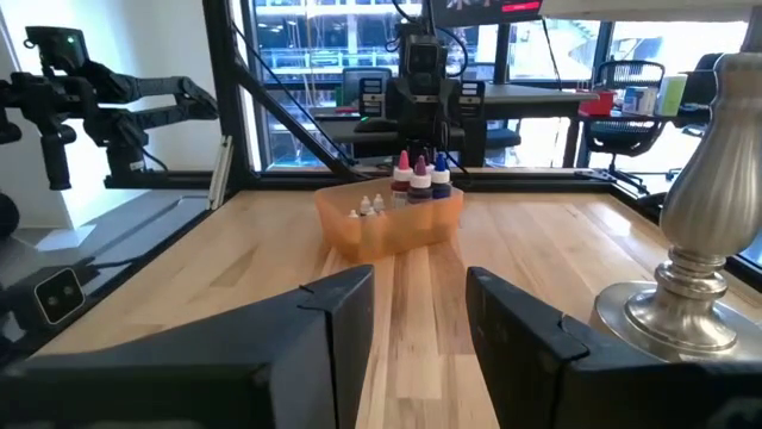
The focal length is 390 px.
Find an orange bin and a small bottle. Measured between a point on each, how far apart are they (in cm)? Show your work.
Orange bin: at (411, 227), depth ≈ 51.4 cm
Small bottle: at (419, 192), depth ≈ 52.6 cm
Gap in the image plane ≈ 4.8 cm
Depth gap = 52.6 − 51.4 = 1.2 cm
Distance = √(gap in the image plane² + depth gap²) = √(4.8² + 1.2²) = 4.9 cm
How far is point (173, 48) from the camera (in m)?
2.92
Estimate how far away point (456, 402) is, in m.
0.29
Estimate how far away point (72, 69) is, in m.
0.65
